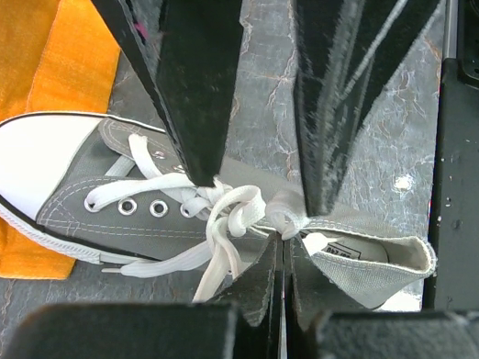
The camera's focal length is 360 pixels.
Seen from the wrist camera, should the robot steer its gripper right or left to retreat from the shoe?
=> right
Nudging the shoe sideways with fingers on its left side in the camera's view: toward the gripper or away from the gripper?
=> toward the gripper
